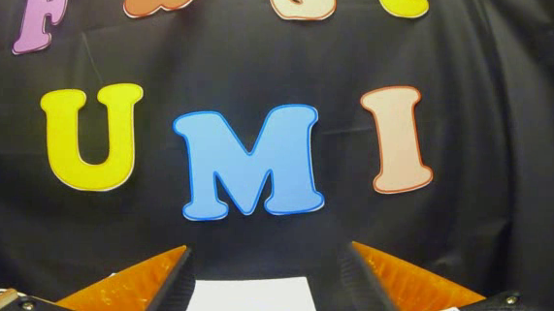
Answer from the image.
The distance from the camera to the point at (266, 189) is 73 centimeters.
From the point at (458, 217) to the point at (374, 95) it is 43 centimeters.
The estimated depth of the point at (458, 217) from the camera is 73 centimeters.
